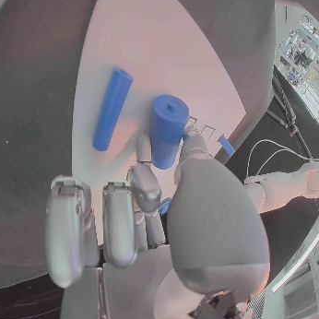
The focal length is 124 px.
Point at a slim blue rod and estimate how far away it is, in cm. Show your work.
Location: (112, 108)
Edges: (97, 150), (124, 70)
Size in the image = sqrt((124 - 97)**2 + (150 - 70)**2) = 84 px
True size ~ 5.6 cm
Distance from the camera = focal length * true size / size in the image = 124 * 5.6 / 84 = 8.3 cm
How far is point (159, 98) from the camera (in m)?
0.105
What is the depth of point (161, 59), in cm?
8.4
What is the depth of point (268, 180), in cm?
35.8
